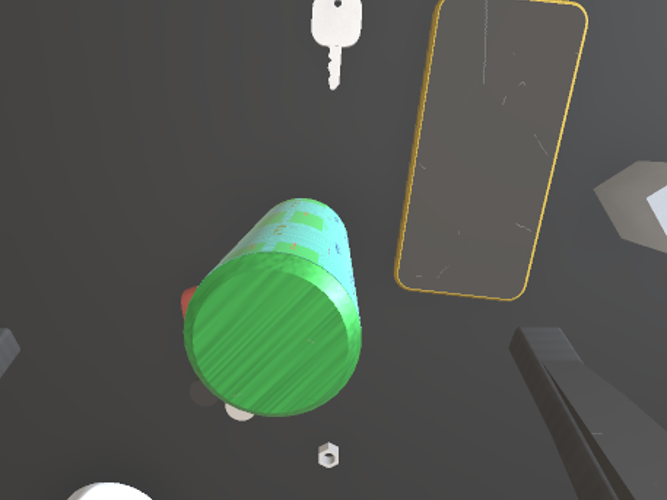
How much farther than the can at (279, 315) is the block at (663, 206) from the camera? A rough figure will do. Roughly 3 inches.
How far does the phone at (486, 142) lie from the point of view of this shot? A rough figure will do. Roughly 9 inches.
Checking: how far is the nut at (329, 459) from my camera right now? A rough figure will do. Roughly 11 inches.
quick check: the surface at (409, 484) or the key at (336, 26) closer to cam? The key at (336, 26).
What's the depth of the surface at (251, 129) in this frame? A rough figure will do. Roughly 9 inches.
Need the camera-distance difference: the surface at (170, 499) minus the surface at (489, 64). A rough figure will do. Roughly 3 inches.
the surface at (280, 80) vs the surface at (645, 379), which is further away The surface at (645, 379).
